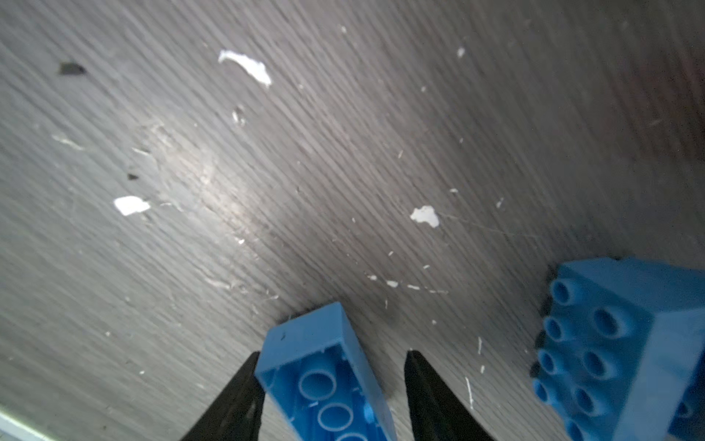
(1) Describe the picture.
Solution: Two dark fingers sit on either side of a blue toy brick with its hollow side showing, while a second blue brick with round studs lies at the right on a scratched, chipped dark surface.
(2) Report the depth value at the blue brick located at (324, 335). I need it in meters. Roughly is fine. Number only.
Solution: 0.08
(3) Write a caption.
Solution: A gripper reaches around a blue toy brick on a scuffed dark surface, with another brick nearby.
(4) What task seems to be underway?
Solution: Handling toy building bricks
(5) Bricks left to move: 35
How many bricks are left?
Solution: 35 bricks
